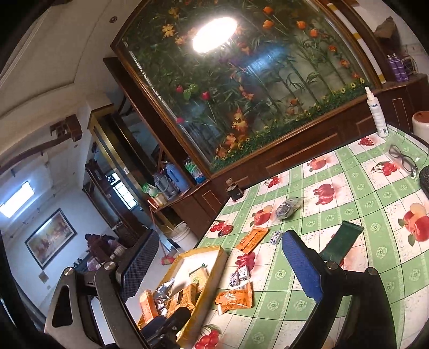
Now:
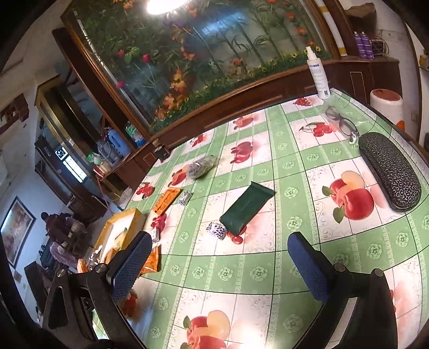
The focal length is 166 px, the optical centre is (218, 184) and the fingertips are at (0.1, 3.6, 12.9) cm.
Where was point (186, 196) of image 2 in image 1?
[278, 235]
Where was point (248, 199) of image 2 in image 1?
[343, 236]
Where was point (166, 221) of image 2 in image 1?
[256, 260]
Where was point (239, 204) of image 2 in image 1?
[335, 242]
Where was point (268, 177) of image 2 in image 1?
[354, 215]
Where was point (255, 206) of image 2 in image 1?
[349, 242]
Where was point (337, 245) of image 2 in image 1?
[412, 263]
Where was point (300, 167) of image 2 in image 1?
[379, 205]
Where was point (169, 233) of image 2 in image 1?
[262, 271]
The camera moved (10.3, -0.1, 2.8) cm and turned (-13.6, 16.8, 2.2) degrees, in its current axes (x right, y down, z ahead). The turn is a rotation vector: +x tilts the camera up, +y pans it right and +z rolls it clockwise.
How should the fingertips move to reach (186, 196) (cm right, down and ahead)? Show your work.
Same point in image 1: (278, 235)
Lens distortion: too large to triangulate
Depth by eye ≈ 37.1 cm
Right of the camera ≈ -7.4 cm
Down from the camera ≈ 2.5 cm
From the fingertips = (right, down, depth) − fingertips = (-7.4, 2.5, 37.1) − (0.1, 3.6, 12.9) = (-7.5, -1.1, 24.2) cm
Would the fingertips close on that exact spot? no
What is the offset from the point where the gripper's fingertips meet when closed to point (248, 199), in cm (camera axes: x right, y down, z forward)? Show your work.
Same point in image 1: (343, 236)
Lens distortion: too large to triangulate
Depth by eye ≈ 27.3 cm
Right of the camera = (x − centre x) × depth ÷ focal length = (248 − 218) × 27.3 ÷ 166 = 4.9 cm
Down from the camera = (y − centre y) × depth ÷ focal length = (199 − 184) × 27.3 ÷ 166 = 2.5 cm
From the fingertips = (right, down, depth) − fingertips = (4.9, 2.5, 27.3) − (0.1, 3.6, 12.9) = (4.8, -1.1, 14.4) cm
Would the fingertips close on that exact spot? no
